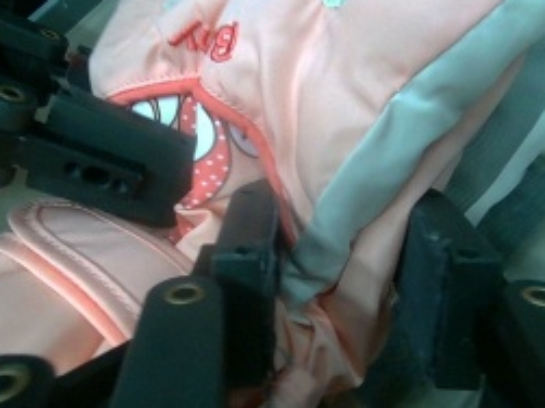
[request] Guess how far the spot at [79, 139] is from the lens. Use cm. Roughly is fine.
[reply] 9 centimeters
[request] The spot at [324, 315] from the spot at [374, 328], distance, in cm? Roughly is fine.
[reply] 1 centimeter
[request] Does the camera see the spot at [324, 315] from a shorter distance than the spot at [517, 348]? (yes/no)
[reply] no
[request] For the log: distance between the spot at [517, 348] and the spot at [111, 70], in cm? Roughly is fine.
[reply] 10 centimeters
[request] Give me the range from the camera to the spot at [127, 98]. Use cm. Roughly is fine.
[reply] 11 centimeters
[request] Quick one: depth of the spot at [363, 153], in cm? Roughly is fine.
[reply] 8 centimeters
